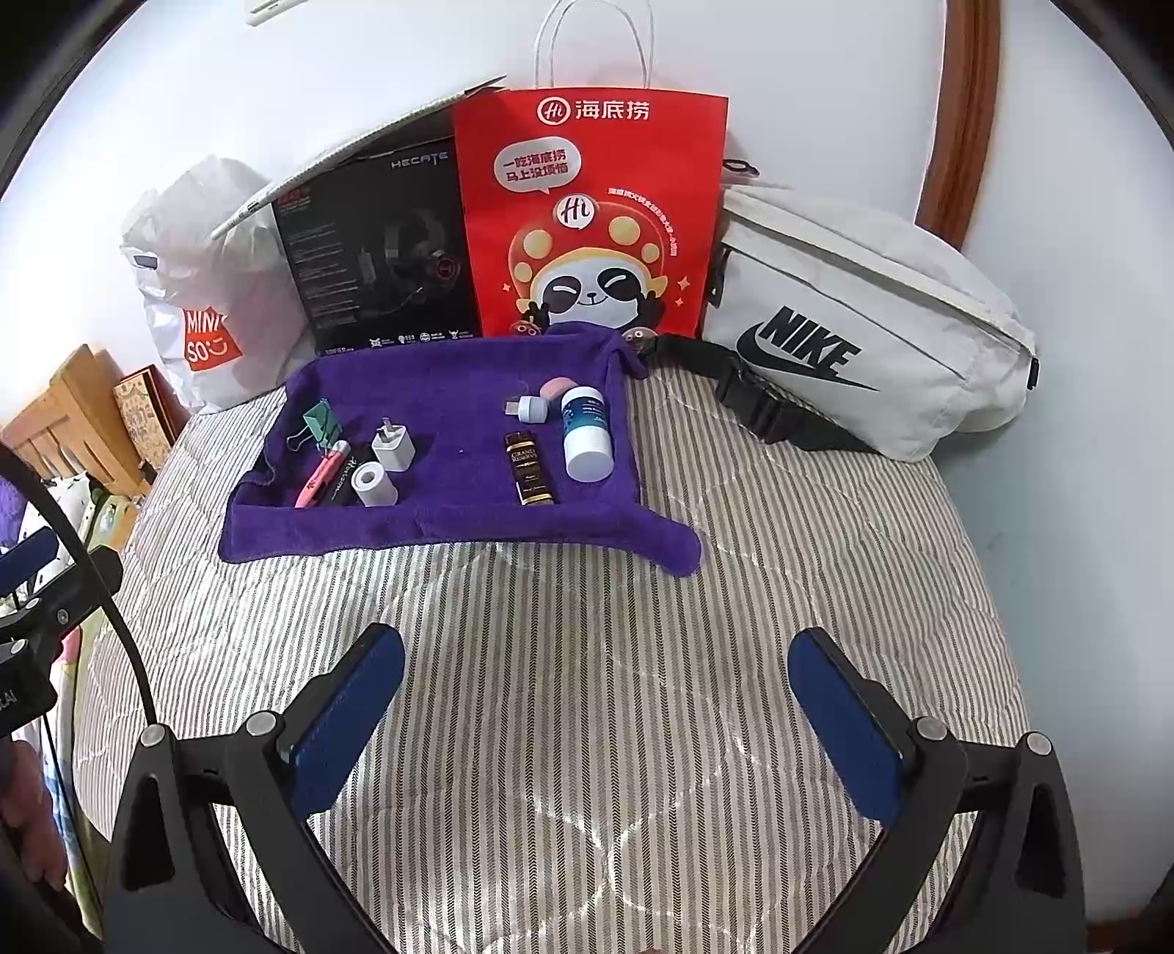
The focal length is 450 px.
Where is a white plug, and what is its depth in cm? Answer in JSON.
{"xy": [392, 448], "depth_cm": 33.3}
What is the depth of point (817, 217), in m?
0.298
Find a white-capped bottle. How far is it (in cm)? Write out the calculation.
Pixel: (585, 433)
Edges: (564, 435), (609, 431)
Apparent span = √((609 − 564)² + (435 − 431)²) = 45 px
Real span ≈ 3.4 cm
Distance = focal length × real span ÷ apparent span = 450 × 3.4 ÷ 45 = 34.0 cm
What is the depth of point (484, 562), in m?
0.309
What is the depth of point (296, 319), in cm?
41.1
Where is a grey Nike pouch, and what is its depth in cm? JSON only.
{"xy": [866, 315], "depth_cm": 30.9}
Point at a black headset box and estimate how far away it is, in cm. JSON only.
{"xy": [373, 257], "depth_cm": 36.8}
